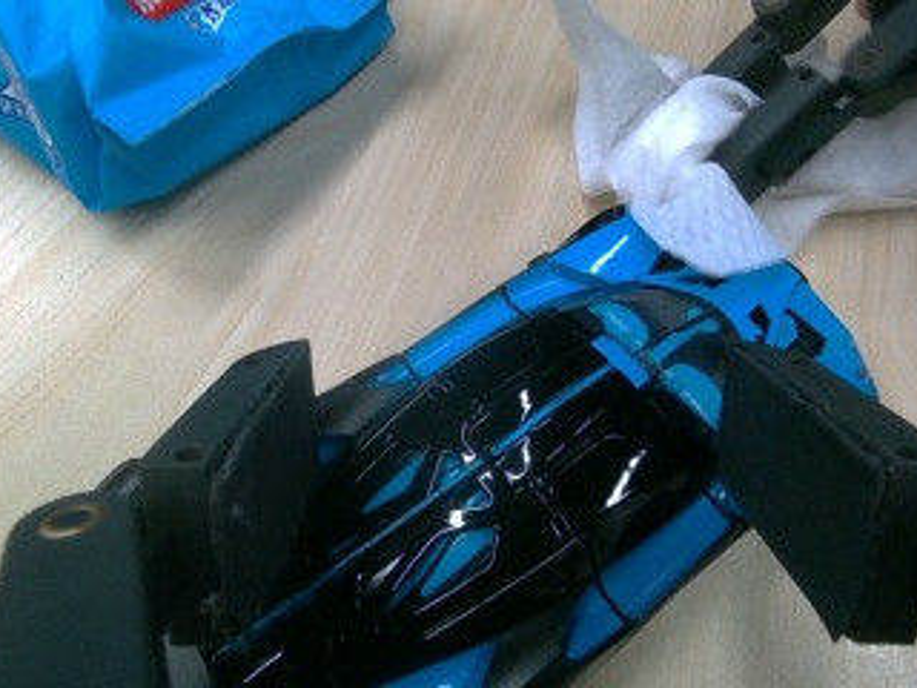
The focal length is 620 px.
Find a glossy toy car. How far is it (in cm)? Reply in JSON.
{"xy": [522, 508], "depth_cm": 8.4}
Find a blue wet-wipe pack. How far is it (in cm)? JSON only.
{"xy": [130, 90], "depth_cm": 13.3}
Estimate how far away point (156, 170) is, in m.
0.154
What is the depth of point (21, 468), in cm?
13.1
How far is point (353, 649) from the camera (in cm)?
7.6
